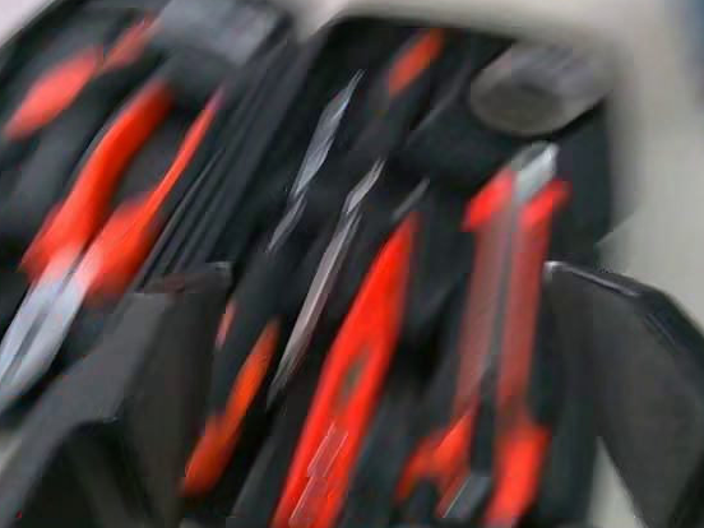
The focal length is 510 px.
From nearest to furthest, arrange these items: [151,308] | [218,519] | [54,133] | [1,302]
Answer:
[151,308]
[218,519]
[1,302]
[54,133]

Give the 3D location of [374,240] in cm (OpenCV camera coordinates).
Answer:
(0.8, -0.9, 19.4)

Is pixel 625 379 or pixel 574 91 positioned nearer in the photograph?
pixel 625 379

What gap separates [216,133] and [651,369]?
19.3 centimetres

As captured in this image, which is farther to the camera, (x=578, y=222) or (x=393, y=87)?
(x=393, y=87)

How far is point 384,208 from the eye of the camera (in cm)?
20.2

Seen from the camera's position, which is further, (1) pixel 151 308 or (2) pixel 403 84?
(2) pixel 403 84

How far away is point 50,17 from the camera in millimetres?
259

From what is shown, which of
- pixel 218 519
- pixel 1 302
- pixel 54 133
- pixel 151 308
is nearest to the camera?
pixel 151 308

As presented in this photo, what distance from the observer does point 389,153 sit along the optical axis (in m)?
0.21

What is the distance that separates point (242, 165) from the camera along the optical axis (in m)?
0.21

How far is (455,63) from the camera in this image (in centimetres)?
24.3

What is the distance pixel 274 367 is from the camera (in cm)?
17.3

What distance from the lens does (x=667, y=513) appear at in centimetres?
6.9

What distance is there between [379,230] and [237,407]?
0.271 ft

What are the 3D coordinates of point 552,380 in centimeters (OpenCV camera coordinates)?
(6.5, 3.8, 16.3)

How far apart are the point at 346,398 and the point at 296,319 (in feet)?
0.11

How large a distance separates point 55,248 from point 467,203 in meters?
0.16

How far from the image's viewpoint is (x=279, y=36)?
25.4 centimetres

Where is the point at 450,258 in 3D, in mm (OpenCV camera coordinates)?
(37, -2, 190)

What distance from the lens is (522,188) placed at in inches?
7.98

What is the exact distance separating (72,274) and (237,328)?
65 millimetres

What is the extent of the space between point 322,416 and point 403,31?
19.3cm
